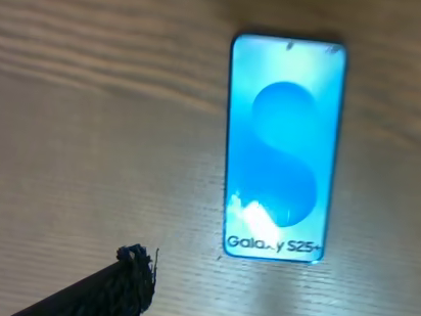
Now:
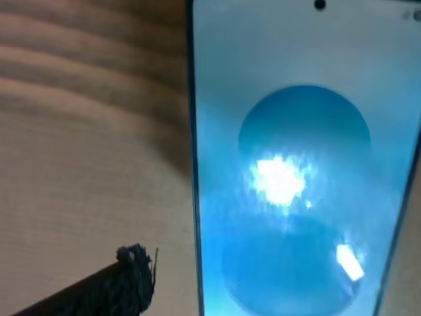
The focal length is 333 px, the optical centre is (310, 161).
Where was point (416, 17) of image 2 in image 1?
[332, 51]
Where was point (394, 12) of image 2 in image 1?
[323, 49]
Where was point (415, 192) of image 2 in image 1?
[344, 142]
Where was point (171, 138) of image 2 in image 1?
[215, 113]
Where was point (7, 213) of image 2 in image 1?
[117, 158]
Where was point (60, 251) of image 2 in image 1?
[143, 183]
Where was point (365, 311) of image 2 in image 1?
[321, 214]
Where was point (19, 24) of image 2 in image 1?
[148, 55]
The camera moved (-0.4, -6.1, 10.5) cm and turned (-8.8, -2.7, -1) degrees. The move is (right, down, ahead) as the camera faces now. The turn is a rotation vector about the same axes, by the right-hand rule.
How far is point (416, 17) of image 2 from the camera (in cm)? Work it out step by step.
In image 1: (332, 51)
Lens distortion: small
Without the rotation = (332, 51) rotated by (8.8, 2.7, 1) degrees = (352, -9)
Shift in x = 352 - 416 = -64 px
Pixels from centre = 352 - 310 = 42 px
Depth = (focal length * move right - pixels from centre * move ahead) / shift = (333 * (-0.4) - 42 * 10.5) / (-64) = (-133.2 - 441) / (-64) = -574.2 / (-64) = 9.0 cm
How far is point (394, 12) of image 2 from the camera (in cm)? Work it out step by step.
In image 1: (323, 49)
Lens distortion: small
Without the rotation = (323, 49) rotated by (8.8, 2.7, 1) degrees = (343, -12)
Shift in x = 343 - 394 = -51 px
Pixels from centre = 343 - 310 = 33 px
Depth = (focal length * move right - pixels from centre * move ahead) / shift = (333 * (-0.4) - 33 * 10.5) / (-51) = (-133.2 - 346.5) / (-51) = -479.7 / (-51) = 9.4 cm
